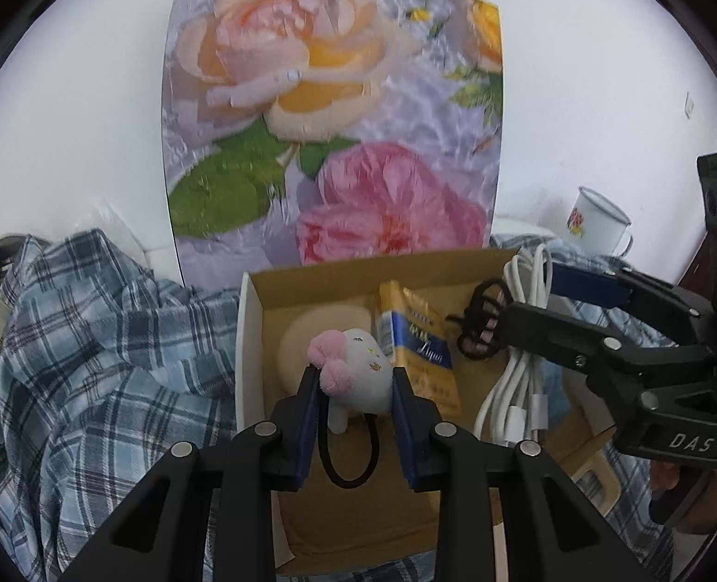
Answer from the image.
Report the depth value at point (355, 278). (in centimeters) about 21.2 centimeters
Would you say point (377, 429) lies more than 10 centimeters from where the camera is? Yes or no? yes
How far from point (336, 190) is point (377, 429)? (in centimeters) about 17.6 centimeters
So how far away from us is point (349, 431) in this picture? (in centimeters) about 15.3 centimeters
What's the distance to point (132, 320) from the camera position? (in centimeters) about 14.8 centimeters
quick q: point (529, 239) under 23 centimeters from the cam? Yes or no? no
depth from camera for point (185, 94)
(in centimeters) about 15.0 centimeters
